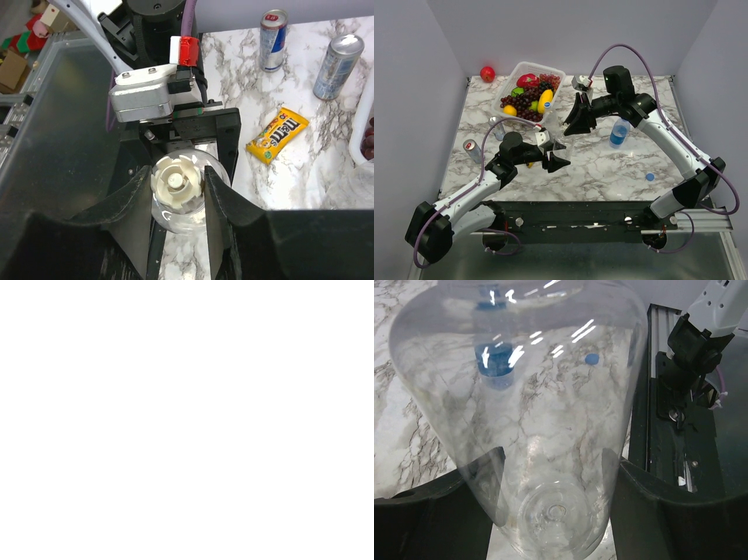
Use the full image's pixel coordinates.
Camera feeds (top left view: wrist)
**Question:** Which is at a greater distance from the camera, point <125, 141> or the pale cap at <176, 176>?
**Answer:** point <125, 141>

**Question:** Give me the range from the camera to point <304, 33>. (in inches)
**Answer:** 22.8 in

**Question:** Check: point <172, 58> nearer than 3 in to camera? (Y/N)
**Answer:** N

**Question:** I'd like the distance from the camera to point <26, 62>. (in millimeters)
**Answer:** 1877 mm

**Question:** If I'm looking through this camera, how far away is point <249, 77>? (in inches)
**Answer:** 22.4 in

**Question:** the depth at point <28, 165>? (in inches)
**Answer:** 25.1 in

